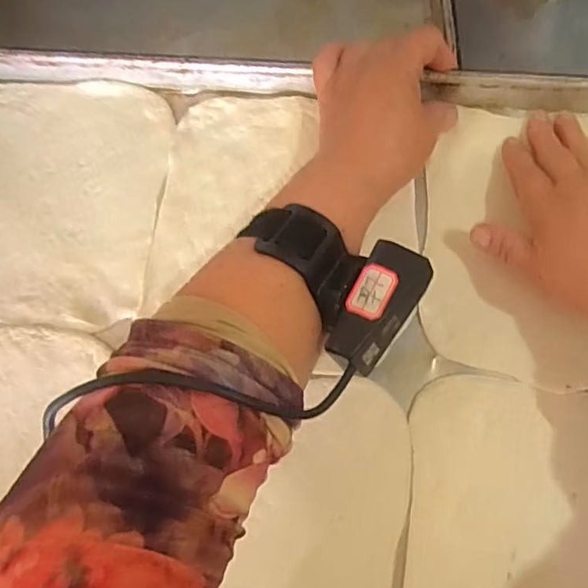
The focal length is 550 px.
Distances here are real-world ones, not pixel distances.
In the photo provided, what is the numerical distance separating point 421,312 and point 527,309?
2.73 inches

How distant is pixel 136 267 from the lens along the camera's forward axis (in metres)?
0.416

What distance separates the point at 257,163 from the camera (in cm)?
41.0

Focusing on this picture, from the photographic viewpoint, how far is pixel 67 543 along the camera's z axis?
0.206 m

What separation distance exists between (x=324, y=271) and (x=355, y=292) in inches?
0.82

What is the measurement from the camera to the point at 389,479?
35.1 centimetres

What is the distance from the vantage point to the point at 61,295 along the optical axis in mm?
422

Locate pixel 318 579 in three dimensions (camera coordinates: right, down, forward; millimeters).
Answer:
(18, 185, 348)

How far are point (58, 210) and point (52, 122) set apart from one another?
0.073 meters

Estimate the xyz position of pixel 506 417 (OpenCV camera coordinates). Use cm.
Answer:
(13.9, 8.1, 34.0)

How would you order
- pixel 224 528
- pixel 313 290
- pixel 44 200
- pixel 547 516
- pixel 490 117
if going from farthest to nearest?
pixel 44 200 > pixel 490 117 > pixel 547 516 > pixel 313 290 > pixel 224 528

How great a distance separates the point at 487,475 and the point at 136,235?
0.295 metres

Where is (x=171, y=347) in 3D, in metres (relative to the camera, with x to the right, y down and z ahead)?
(-0.052, 0.025, 0.255)

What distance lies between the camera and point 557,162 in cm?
33.7

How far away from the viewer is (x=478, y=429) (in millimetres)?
343

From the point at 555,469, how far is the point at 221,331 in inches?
9.11

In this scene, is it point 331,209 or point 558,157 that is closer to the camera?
point 331,209

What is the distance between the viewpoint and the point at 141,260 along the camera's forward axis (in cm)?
41.5

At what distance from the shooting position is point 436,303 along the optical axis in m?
0.361

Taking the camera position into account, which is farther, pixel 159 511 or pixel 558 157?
pixel 558 157

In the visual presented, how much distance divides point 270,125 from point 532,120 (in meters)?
0.183

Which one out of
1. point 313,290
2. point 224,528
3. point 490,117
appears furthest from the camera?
point 490,117
